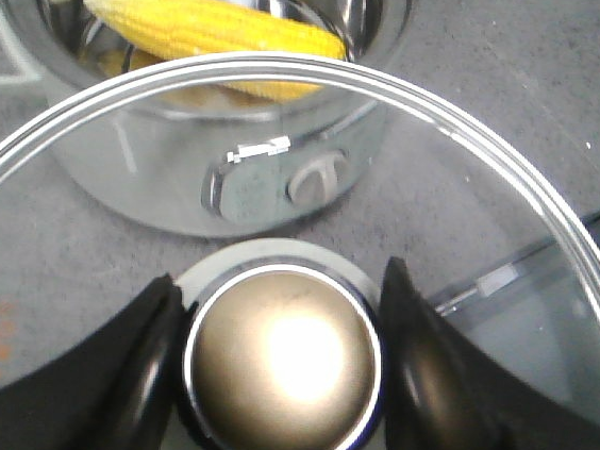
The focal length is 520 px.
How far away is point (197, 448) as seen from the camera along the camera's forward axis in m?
0.103

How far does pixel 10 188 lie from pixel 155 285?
0.309m

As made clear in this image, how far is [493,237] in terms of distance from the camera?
396mm

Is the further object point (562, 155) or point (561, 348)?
point (562, 155)

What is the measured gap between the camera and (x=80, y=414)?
0.226ft

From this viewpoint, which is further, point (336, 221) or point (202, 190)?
point (336, 221)

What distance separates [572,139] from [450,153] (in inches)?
4.51

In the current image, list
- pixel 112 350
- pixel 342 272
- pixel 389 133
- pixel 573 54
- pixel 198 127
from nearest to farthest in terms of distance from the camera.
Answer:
pixel 112 350 → pixel 342 272 → pixel 198 127 → pixel 389 133 → pixel 573 54

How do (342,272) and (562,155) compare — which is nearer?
(342,272)

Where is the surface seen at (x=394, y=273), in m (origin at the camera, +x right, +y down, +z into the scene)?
(0.021, 0.011, 0.119)

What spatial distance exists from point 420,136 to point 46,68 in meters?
0.289

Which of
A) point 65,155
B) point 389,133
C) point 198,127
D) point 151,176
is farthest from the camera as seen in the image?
point 389,133

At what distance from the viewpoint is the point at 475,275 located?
0.379m

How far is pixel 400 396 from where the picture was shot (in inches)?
4.00

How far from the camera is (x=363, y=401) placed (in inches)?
4.10

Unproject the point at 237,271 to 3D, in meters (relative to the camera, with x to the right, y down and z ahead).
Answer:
(-0.014, 0.010, 0.114)

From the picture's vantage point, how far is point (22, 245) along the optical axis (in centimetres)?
34.6

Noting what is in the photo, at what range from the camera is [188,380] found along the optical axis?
10.3 cm

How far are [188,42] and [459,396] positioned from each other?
0.309 metres

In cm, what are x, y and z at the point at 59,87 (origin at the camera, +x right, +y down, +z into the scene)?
(-11.8, -6.7, 25.4)

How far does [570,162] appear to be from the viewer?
0.440m

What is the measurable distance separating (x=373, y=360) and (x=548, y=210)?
0.335 feet

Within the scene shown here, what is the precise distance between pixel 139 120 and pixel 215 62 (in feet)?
0.250
